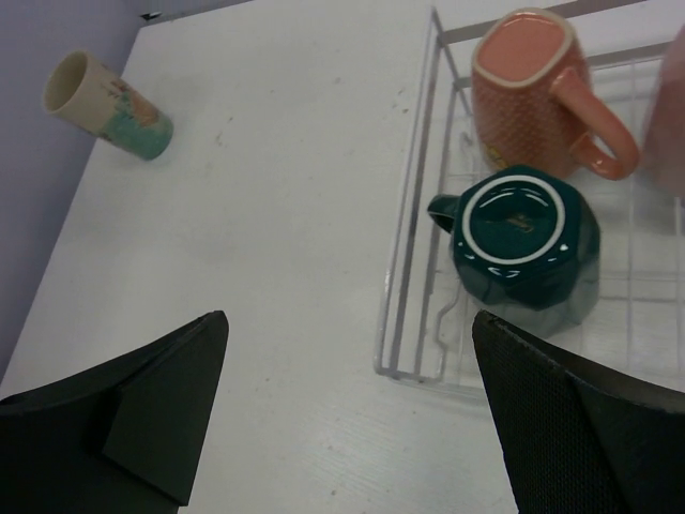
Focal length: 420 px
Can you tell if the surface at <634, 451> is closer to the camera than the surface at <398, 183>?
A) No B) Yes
B
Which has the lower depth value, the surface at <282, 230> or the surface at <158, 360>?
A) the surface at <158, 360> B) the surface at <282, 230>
A
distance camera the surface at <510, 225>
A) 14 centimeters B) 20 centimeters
B
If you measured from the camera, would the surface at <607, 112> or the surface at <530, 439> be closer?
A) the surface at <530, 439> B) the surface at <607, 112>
A
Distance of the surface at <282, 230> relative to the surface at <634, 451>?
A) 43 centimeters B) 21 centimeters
A
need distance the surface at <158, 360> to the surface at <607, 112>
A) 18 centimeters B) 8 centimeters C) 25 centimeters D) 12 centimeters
C
